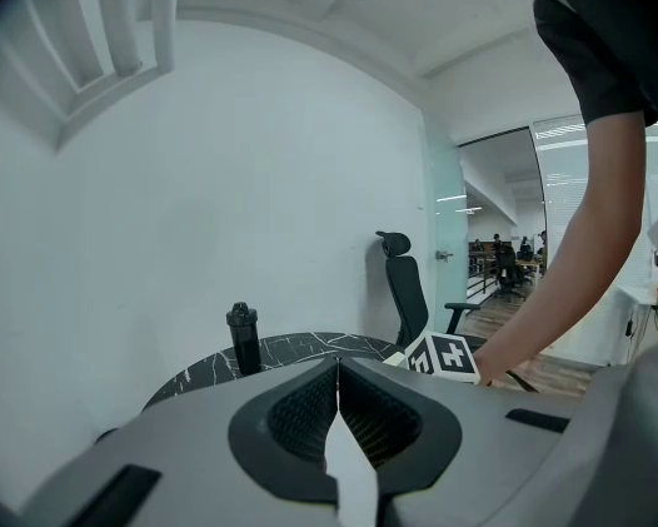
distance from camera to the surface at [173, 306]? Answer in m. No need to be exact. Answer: 0.61 m
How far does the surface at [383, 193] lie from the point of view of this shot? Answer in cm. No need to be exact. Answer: 122 cm
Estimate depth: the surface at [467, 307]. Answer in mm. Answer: 975 mm
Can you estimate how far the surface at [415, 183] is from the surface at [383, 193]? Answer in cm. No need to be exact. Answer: 45 cm
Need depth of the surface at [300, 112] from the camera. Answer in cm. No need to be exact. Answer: 89 cm
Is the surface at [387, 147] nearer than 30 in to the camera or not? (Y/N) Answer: N
